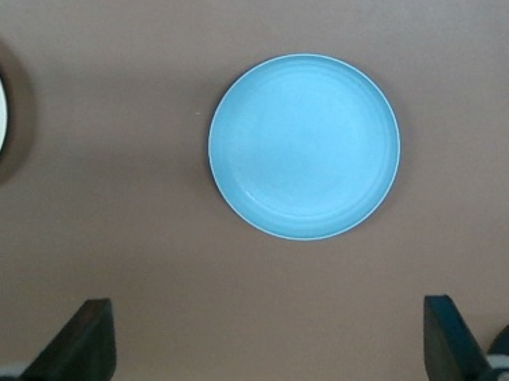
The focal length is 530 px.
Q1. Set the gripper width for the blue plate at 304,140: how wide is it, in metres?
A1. about 0.20m

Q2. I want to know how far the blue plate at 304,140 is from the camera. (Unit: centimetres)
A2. about 57cm

